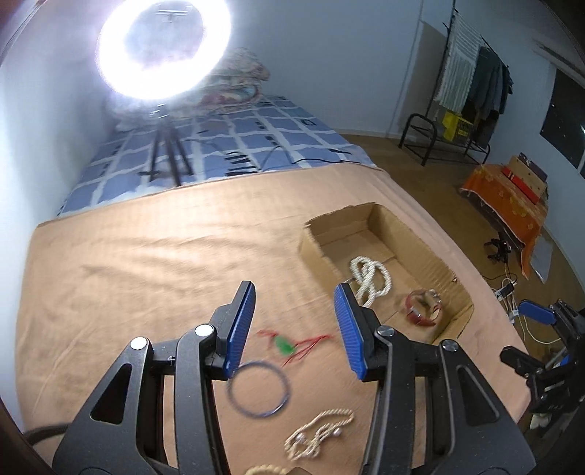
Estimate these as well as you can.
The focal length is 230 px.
please estimate depth for the spot at pixel (127, 308)
=> 0.244 meters
How far does the camera sit from the spot at pixel (464, 186)?
=> 1.314 meters
What depth would a depth sensor at the camera report for the spot at pixel (215, 230)?
=> 0.373 meters
I need to know: is the spot at pixel (256, 417) nearer the camera than the spot at pixel (474, 278) is? Yes or no?
=> Yes
Tell me the distance between the camera and the spot at pixel (334, 160).
=> 0.644 meters
Kindly provide the distance between the spot at pixel (215, 230) and the spot at pixel (464, 186).
=> 1.740 meters
Compute the depth of the spot at pixel (338, 251) in camera coordinates.
=> 0.367 meters
Distance, the spot at pixel (474, 278) to the spot at pixel (127, 308)?
=> 0.644 meters
